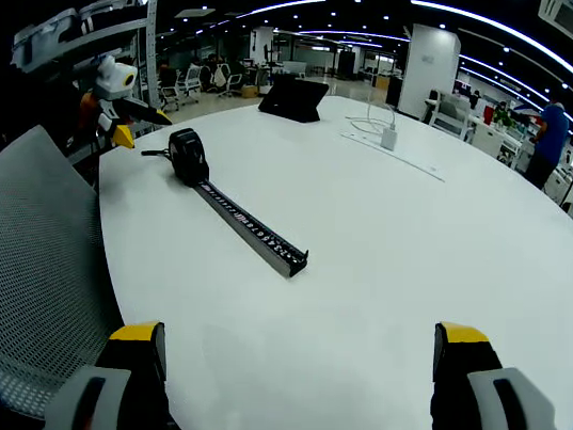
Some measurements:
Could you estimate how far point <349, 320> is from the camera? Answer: Estimated at 7.3 inches.
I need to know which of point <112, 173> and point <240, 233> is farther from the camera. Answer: Farther: point <112, 173>
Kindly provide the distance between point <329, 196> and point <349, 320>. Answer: They're about 7.7 inches apart.
